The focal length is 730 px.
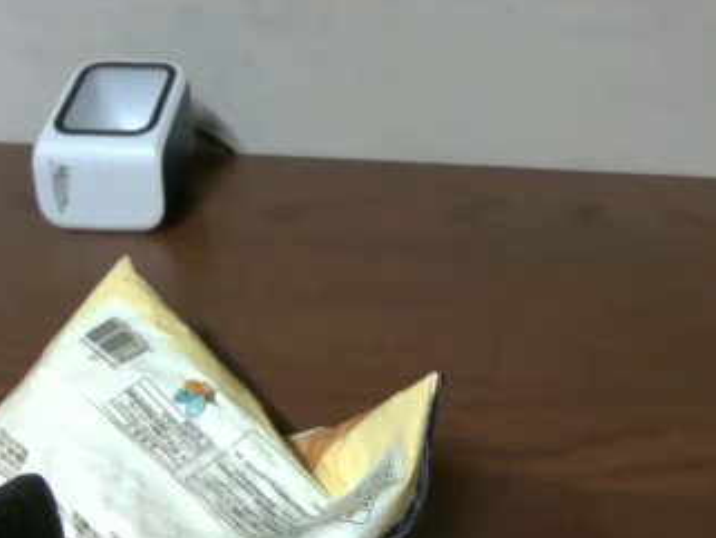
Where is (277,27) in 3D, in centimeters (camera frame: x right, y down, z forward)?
(-6.1, -18.7, 56.8)

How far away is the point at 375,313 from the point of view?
1.382 ft

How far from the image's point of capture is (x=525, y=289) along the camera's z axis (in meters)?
0.440

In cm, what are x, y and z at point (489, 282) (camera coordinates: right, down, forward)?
(8.3, 0.8, 44.8)

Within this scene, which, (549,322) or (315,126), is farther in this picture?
(315,126)

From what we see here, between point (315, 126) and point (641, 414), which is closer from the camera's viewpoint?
point (641, 414)

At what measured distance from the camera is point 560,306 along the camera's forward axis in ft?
1.385

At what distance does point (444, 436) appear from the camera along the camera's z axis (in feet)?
1.103

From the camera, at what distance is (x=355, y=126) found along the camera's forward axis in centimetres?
60.0

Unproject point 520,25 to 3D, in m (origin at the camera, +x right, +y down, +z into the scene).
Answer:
(0.123, -0.183, 0.538)

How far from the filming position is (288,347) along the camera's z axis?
39.9 centimetres

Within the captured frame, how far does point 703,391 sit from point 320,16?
1.264ft

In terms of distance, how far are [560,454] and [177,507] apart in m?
0.171

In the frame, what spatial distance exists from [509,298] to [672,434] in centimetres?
13.0

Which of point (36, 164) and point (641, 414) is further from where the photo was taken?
point (36, 164)

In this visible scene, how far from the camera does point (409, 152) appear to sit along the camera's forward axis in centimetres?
60.5

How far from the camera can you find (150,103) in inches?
20.18

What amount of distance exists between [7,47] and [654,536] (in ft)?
1.951

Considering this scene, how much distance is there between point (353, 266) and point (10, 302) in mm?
205

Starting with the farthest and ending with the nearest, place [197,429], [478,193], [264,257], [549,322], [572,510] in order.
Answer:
1. [478,193]
2. [264,257]
3. [549,322]
4. [572,510]
5. [197,429]

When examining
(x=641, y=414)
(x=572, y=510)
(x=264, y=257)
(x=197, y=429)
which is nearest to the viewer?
(x=197, y=429)

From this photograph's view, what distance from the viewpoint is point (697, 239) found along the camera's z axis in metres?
0.487

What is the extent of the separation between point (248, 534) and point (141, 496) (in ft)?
0.138
